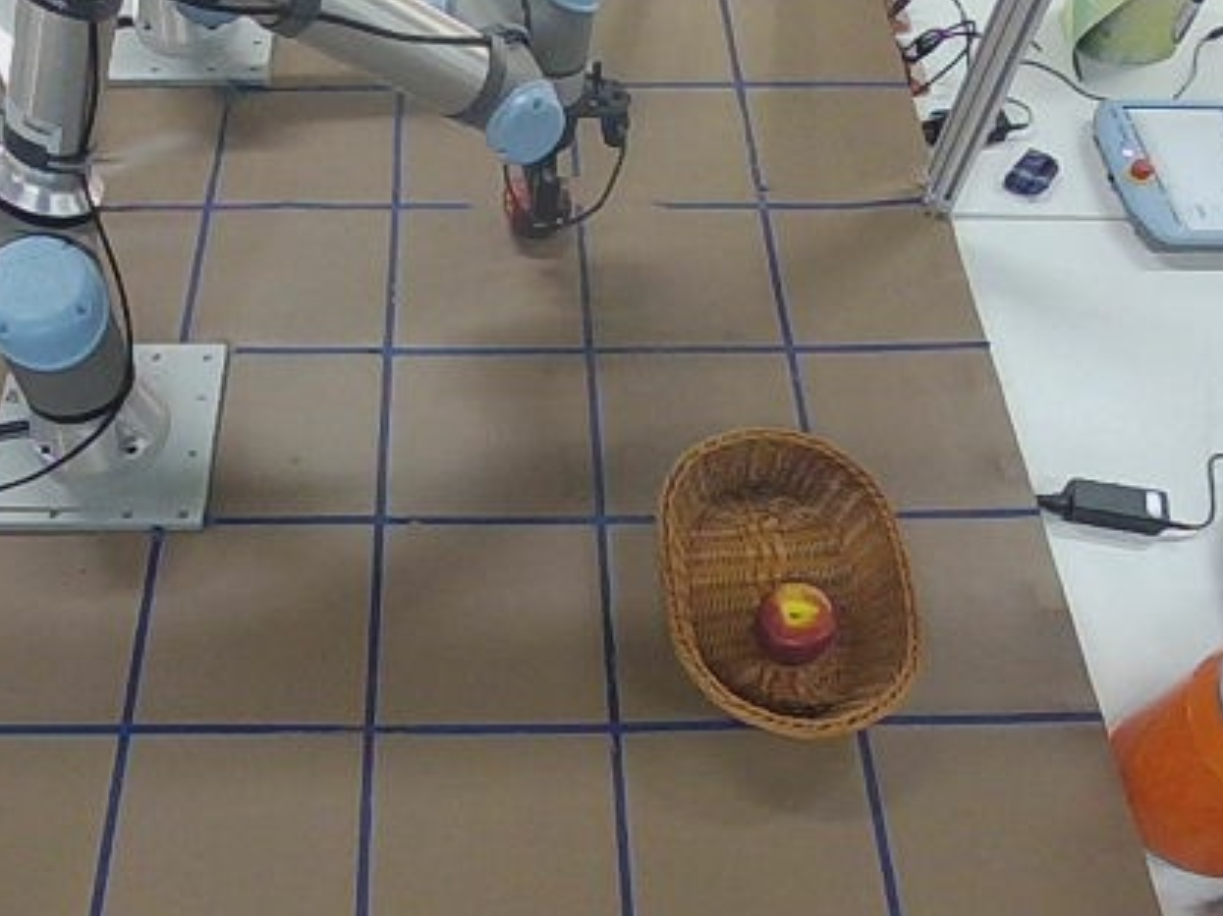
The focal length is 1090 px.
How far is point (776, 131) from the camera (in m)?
1.494
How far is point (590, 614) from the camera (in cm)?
112.2
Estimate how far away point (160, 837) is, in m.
1.011
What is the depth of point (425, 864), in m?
0.998
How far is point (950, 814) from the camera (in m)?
1.012
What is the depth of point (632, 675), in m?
1.088
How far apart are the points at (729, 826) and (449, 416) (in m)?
0.549
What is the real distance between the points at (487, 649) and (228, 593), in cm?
28.0
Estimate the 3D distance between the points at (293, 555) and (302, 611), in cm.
6.9
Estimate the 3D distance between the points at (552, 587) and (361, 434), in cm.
28.7
